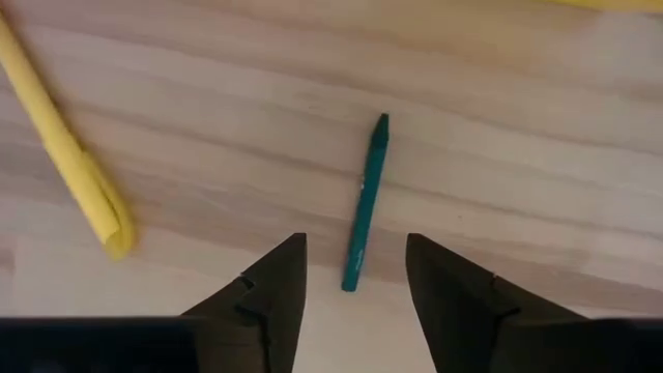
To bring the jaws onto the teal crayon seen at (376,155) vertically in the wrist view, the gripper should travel 1.5 cm up.
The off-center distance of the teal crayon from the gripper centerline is 1.2 cm to the right.
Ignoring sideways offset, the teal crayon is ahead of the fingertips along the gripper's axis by 5.3 cm.
